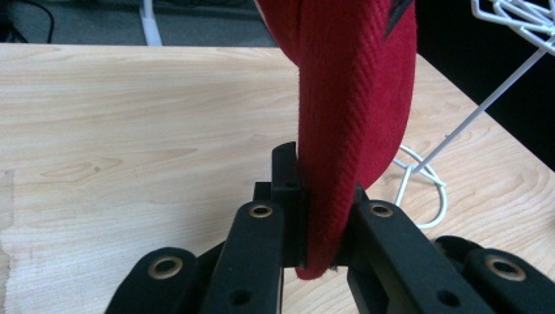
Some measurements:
Input: How much distance separates the camera from the spot seen at (x=354, y=111), in m?
Output: 0.066 m.
Input: Between the point at (x=111, y=144) and the point at (x=152, y=35), what's the distance, in m?
Output: 1.310 m.
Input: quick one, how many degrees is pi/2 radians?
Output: 90 degrees
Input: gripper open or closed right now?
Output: Closed on an item
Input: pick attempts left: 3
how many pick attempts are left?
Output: There are 3 pick attempts left.
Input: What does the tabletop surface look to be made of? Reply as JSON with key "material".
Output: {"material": "wood or wood-look laminate"}
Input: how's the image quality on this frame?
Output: It's evenly lit and clear enough to make out the main objects, though a bit soft in the fine detail.
